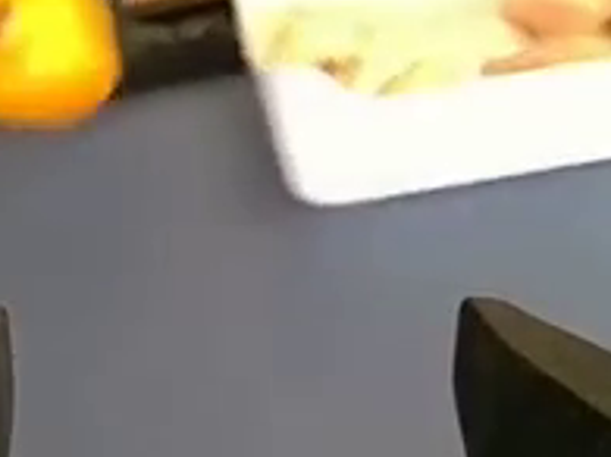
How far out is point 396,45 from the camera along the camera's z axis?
508mm

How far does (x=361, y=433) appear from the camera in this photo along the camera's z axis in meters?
0.375

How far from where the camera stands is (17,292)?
1.467 ft

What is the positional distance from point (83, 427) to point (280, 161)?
172mm

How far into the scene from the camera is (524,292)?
421 mm

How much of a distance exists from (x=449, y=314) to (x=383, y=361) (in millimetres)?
35

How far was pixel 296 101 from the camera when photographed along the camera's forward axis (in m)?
0.430

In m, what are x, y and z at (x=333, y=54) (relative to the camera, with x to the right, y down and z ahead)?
(0.011, -0.083, 0.494)

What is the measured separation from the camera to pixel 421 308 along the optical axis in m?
0.420

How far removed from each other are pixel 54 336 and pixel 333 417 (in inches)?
4.90

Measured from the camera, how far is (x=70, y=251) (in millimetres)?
466

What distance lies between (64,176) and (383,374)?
20.5cm

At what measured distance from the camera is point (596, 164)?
0.476 meters

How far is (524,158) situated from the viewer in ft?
1.534

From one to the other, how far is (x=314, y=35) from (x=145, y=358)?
0.607 feet

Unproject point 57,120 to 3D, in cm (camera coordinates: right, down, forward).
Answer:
(-7.5, -3.3, 30.0)

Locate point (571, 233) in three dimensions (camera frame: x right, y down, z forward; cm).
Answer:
(10.6, 0.1, 44.5)
